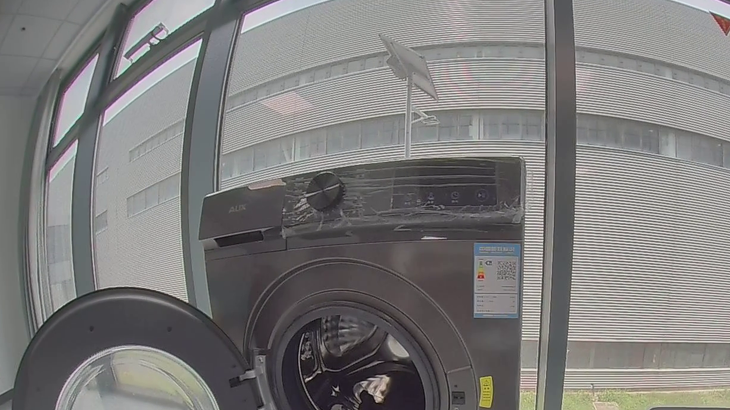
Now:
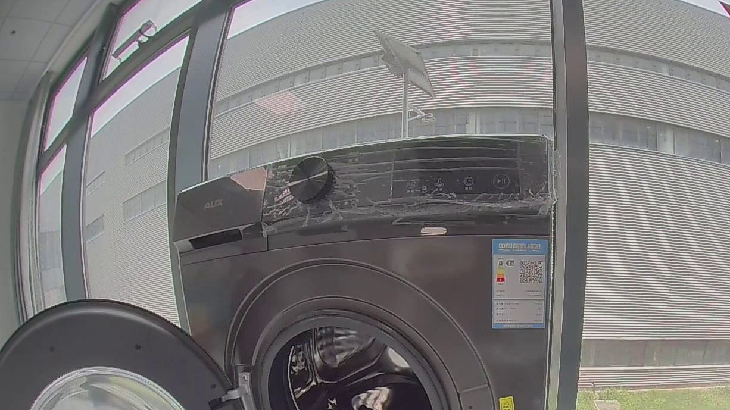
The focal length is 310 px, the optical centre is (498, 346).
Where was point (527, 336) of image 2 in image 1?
[504, 325]
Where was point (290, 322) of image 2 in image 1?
[302, 312]
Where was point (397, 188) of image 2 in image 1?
[396, 200]
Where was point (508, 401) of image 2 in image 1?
[487, 381]
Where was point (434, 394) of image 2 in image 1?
[426, 375]
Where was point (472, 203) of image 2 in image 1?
[457, 213]
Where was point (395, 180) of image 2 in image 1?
[395, 194]
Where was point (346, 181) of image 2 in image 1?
[354, 194]
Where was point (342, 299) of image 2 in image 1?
[349, 292]
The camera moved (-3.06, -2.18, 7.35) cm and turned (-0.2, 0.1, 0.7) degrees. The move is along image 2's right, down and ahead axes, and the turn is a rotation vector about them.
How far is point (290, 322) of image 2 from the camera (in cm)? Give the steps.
Same point in image 1: (302, 312)
Lens distortion: too large to triangulate
Estimated depth ≈ 39.2 cm
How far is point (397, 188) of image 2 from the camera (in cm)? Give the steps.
Same point in image 1: (396, 200)
Lens distortion: too large to triangulate
Estimated depth ≈ 33.2 cm
